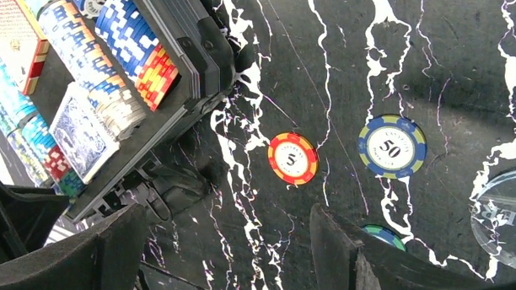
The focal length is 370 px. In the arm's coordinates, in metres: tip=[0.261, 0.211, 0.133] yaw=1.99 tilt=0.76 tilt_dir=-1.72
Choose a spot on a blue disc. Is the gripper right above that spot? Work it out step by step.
Blue disc: at (392, 138)
Going straight down, the gripper lands at: (347, 125)
Gap right in the image ≈ 0.029 m
Gap up in the image ≈ -0.001 m
Image right, in the arm's axes = (cos(yaw), sin(yaw)) = (cos(1.99), sin(1.99)) = (-0.407, 0.913)
Image up, in the arm's axes = (-sin(yaw), cos(yaw)) = (-0.913, -0.407)
Move = gap right × image right + gap up × image up = 0.029 × (-0.407, 0.913) + (-0.001) × (-0.913, -0.407) = (-0.011, 0.027) m
Goal = tip + move = (0.261, 0.211) + (-0.011, 0.027) = (0.250, 0.238) m
Distance to move = √((-0.011)² + 0.027²) = 0.029 m
Lined up (within 0.02 m)? 0.029 ≥ 0.02, so no
